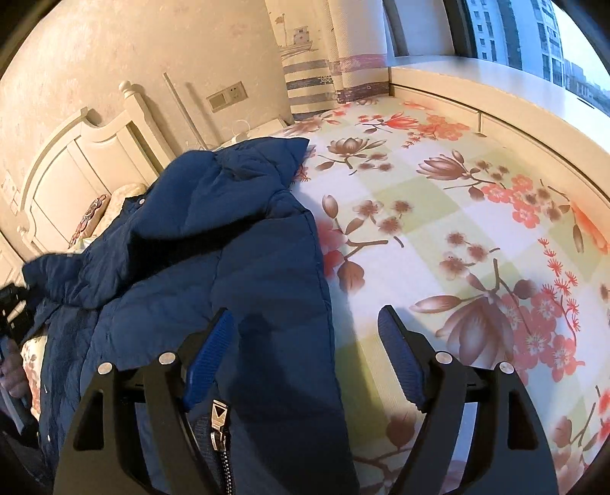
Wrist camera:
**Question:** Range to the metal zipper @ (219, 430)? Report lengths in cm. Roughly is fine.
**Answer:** 8cm

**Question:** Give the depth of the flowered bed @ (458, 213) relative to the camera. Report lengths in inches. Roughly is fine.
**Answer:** 6in

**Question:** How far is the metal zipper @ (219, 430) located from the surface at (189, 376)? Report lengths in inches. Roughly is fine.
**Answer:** 2in

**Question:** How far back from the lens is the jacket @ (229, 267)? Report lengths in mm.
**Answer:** 145mm

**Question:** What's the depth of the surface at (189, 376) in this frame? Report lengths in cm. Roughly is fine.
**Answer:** 6cm

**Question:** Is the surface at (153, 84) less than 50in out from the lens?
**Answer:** yes

